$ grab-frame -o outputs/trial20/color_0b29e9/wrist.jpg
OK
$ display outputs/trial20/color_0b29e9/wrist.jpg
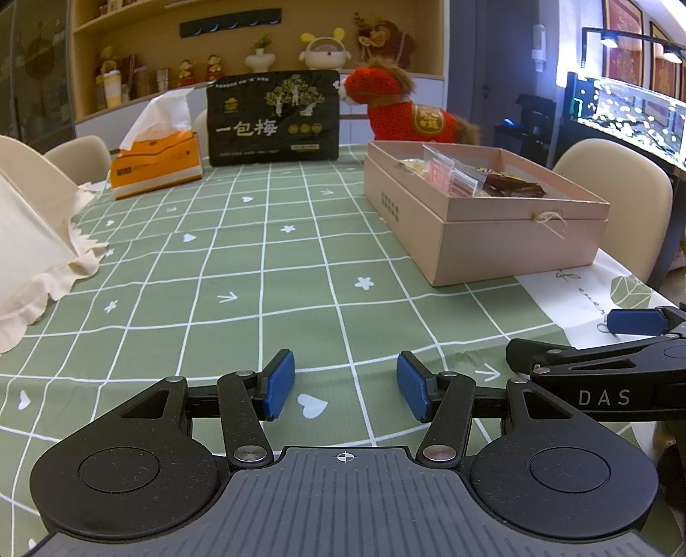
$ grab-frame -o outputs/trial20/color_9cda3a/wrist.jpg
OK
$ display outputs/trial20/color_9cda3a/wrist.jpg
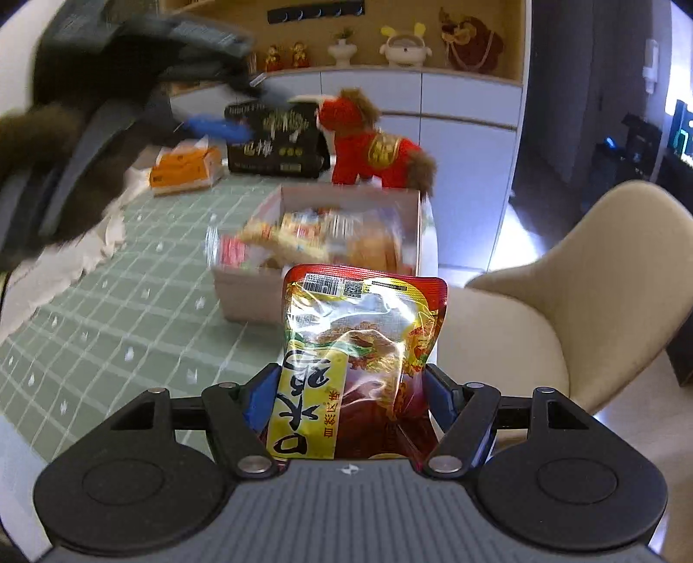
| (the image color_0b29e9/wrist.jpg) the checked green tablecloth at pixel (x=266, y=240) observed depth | 28.3 cm |
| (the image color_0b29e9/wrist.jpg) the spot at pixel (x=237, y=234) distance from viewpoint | 29.3 cm |
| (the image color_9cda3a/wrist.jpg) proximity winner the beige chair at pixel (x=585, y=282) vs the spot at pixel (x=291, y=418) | the spot at pixel (x=291, y=418) |
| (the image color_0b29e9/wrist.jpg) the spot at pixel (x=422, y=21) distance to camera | 111.7 cm |
